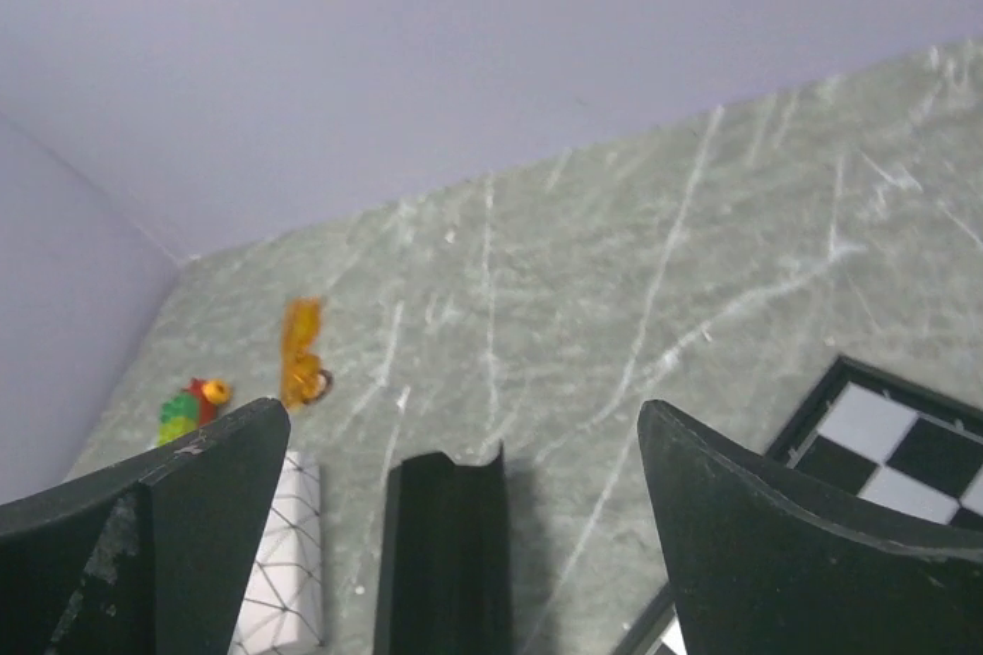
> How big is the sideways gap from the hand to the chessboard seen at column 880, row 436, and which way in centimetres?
22.0 right
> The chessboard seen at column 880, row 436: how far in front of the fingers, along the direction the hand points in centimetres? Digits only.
8.8
